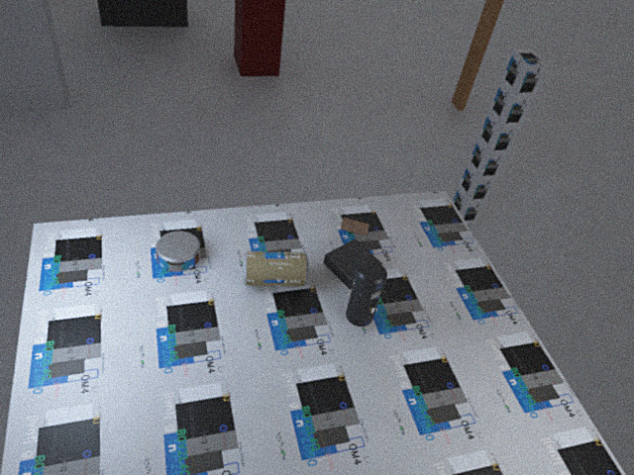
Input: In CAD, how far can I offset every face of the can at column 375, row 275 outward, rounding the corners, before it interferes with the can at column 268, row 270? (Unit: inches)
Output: about 3.5 inches
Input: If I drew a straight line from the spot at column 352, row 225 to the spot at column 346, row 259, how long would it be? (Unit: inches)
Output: about 4.5 inches
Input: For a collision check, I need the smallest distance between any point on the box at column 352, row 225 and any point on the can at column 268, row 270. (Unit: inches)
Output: about 5.9 inches
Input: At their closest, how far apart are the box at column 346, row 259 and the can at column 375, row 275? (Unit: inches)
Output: about 1.5 inches
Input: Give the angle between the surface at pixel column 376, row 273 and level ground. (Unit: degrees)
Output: about 0 deg
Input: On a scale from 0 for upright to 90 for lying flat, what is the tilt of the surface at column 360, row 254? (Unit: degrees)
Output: about 90 deg
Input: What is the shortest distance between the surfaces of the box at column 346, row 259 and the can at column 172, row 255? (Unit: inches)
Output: about 9.8 inches
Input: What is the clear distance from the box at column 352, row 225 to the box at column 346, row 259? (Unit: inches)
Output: about 1.8 inches
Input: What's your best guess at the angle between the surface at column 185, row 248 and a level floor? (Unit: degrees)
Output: about 0 deg
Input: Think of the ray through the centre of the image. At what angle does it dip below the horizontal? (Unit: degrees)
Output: about 45 deg
